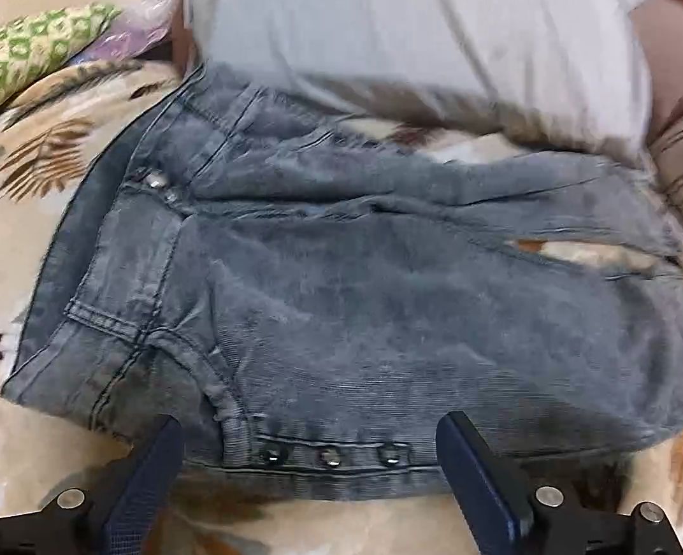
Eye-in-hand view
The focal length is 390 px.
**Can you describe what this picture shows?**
A pair of greyish-blue jeans lies on a cream cloth with a leaf-like pattern, with a pale pillow-like item behind it and two dark gripper fingers in the foreground.

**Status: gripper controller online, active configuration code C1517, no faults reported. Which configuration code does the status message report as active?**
The active configuration code is C1517.

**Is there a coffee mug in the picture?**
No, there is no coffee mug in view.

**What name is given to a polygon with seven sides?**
A polygon with seven sides is called a heptagon.

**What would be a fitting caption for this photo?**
A robotic gripper reaches toward a pair of faded denim jeans laid on a patterned cloth.

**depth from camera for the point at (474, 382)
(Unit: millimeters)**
321 mm

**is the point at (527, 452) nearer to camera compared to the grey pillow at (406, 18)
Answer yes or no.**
yes

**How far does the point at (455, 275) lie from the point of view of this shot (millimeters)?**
373 mm

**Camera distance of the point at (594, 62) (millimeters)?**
476 mm

